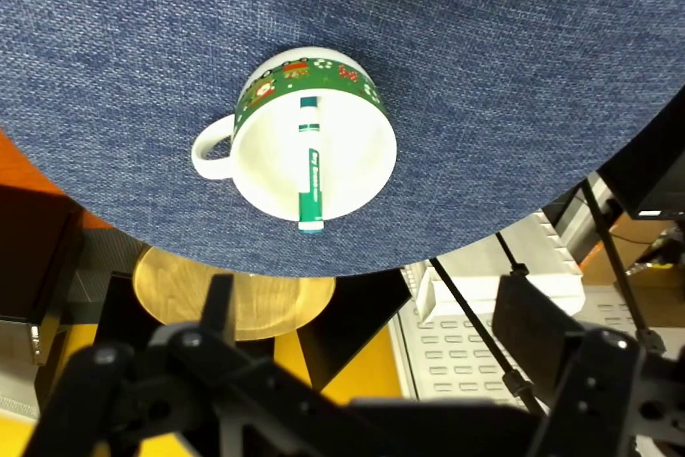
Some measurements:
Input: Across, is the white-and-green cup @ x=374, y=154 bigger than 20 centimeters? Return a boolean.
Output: False
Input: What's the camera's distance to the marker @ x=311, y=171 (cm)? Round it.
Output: 37 centimeters.
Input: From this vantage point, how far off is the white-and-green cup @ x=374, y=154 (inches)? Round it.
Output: 14 inches.
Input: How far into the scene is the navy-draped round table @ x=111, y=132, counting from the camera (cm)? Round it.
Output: 43 centimeters.
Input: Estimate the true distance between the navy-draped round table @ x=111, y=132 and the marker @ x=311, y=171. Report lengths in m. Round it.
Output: 0.19 meters.
